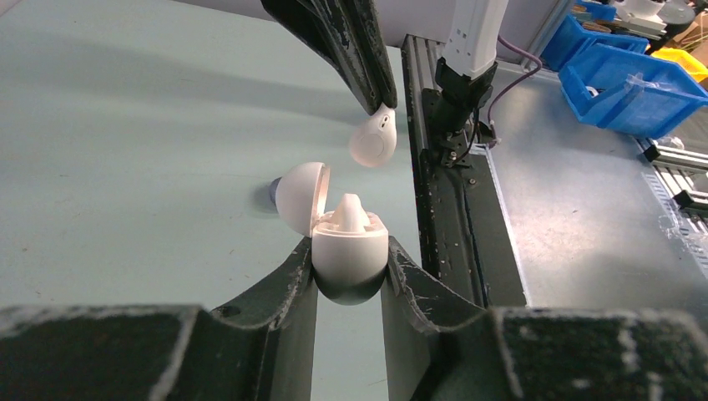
Checking: how far is the white earbud seen at (372, 142) from my camera right now (m)?
Answer:
0.124 metres
Let's figure out how wide the white earbud seen at (372, 142) is. (Unit: m)
Answer:
0.019 metres
Work out how far the lid seen at (303, 185) is from the camera's viewpoint. (Unit: m)
Answer:
0.119 metres
